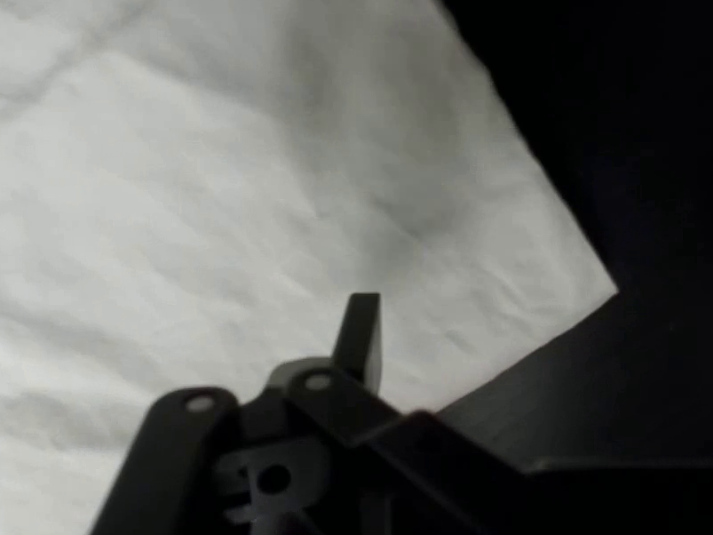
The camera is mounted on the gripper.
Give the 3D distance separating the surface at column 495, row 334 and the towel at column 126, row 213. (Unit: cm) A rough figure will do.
11
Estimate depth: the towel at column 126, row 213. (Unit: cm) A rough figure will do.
18
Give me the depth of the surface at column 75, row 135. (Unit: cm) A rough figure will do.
17
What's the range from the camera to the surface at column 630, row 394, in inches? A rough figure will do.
8
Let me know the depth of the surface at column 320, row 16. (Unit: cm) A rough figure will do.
15
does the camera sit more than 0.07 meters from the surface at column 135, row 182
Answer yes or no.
yes
